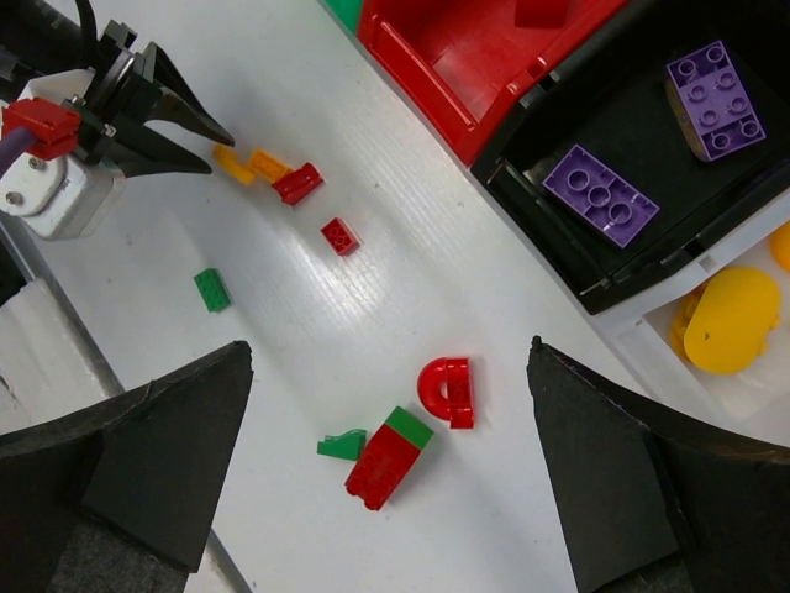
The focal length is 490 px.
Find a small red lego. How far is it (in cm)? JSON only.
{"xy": [340, 235], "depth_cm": 35.4}
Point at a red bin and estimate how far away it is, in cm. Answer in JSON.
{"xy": [420, 62], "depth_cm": 29.8}
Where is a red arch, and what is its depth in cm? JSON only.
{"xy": [447, 389], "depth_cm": 32.9}
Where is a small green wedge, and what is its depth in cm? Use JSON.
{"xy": [342, 445], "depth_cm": 35.2}
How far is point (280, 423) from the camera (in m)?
0.379
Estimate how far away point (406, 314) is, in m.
0.352
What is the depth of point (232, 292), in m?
0.386
